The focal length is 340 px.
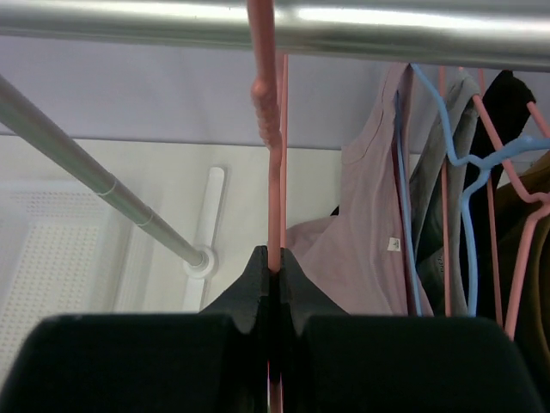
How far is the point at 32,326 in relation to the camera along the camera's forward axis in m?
0.574

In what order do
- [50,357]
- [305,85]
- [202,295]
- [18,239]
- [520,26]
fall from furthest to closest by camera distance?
[18,239] > [202,295] > [305,85] > [520,26] > [50,357]

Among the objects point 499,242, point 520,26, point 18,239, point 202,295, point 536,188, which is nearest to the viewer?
point 520,26

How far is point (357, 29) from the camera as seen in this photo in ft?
0.299

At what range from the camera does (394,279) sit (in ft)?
0.937

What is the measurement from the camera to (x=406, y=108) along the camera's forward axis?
0.919 feet

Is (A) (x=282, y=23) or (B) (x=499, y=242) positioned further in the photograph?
(B) (x=499, y=242)

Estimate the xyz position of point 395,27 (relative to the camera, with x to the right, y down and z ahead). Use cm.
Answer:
(3.2, -4.9, 9.0)

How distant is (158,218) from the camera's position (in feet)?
1.231

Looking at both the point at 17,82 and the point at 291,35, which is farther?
the point at 17,82

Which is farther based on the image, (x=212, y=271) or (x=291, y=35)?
(x=212, y=271)

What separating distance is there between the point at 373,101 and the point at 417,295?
35.5cm

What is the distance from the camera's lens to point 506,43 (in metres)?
0.088

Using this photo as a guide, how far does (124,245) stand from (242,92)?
1.158ft

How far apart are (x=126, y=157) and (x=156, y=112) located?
14.4cm

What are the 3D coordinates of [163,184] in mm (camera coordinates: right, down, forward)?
(-227, -51, 664)

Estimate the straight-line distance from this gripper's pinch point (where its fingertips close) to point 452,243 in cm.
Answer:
19.2

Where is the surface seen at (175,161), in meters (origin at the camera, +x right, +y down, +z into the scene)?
(-0.208, -0.099, 0.681)

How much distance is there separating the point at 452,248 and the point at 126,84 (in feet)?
1.739

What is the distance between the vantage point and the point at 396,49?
3.67 inches

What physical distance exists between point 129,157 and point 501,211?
65.5 centimetres

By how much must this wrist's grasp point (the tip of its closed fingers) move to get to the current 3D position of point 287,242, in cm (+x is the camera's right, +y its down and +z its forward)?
(1.7, 3.5, 42.5)

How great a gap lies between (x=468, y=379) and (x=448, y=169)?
0.298 metres

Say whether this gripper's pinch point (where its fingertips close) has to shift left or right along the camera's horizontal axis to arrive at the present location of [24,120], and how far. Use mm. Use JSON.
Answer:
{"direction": "left", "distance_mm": 145}

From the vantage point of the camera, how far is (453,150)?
0.889 ft

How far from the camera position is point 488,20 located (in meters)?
0.086

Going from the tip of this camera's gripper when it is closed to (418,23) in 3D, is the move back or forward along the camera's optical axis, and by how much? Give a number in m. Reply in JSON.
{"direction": "back", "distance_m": 0.061}
